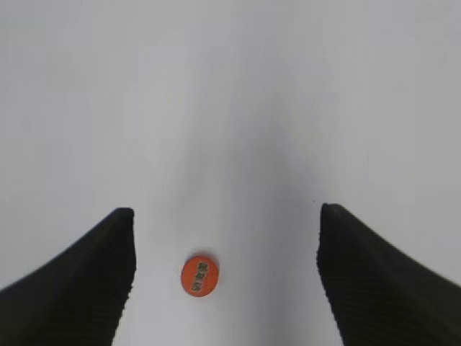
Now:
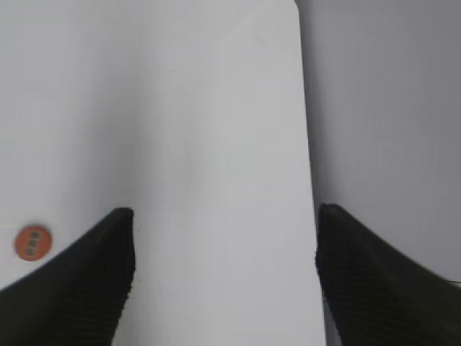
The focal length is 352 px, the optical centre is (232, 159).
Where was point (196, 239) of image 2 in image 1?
hidden
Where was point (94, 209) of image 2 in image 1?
[265, 240]
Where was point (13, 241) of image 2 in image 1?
[180, 271]
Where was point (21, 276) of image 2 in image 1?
[188, 314]
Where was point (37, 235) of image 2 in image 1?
[205, 267]
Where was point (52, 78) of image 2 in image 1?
[221, 90]
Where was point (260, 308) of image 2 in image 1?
out of view
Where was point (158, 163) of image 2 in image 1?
[337, 186]
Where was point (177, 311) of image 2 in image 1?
out of view
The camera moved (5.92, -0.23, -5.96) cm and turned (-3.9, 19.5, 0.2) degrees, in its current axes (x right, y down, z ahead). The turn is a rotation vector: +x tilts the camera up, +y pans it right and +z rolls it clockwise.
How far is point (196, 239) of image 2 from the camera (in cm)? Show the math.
Same point in image 1: hidden, so can't triangulate
Depth ≈ 35.9 cm
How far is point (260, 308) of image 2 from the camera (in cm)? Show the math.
Same point in image 1: out of view, so can't triangulate
Depth ≈ 37.4 cm
